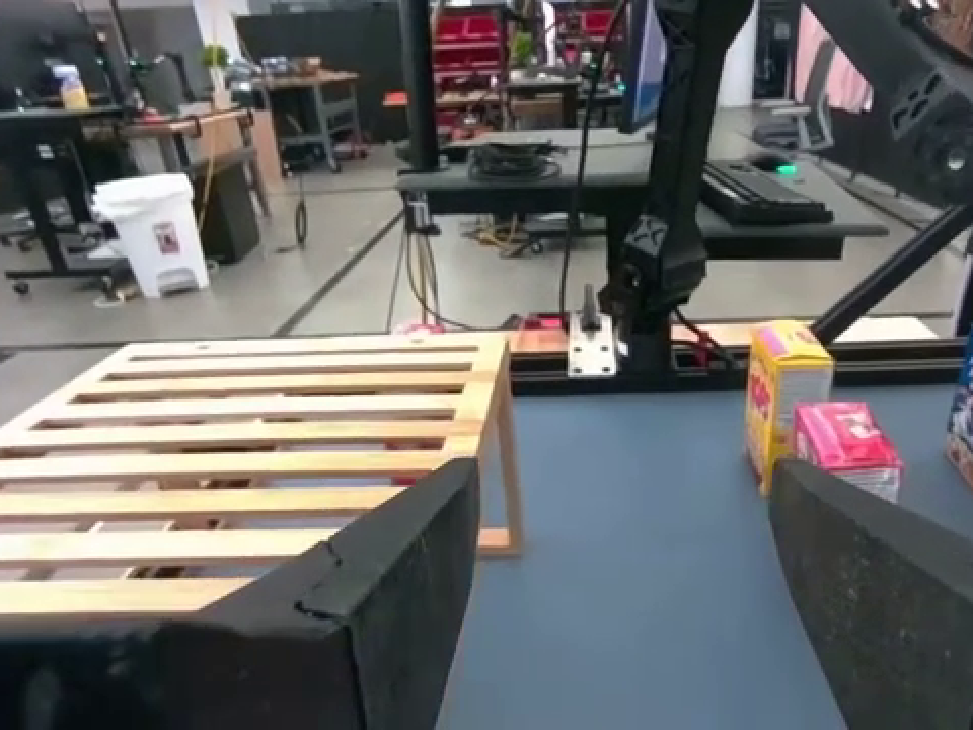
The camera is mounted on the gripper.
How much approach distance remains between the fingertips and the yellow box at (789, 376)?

Approx. 350 mm.

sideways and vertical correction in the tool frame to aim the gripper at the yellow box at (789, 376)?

Right: 150 mm; down: 110 mm.

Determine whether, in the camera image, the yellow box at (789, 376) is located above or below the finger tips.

Above.

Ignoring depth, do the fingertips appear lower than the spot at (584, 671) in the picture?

No.

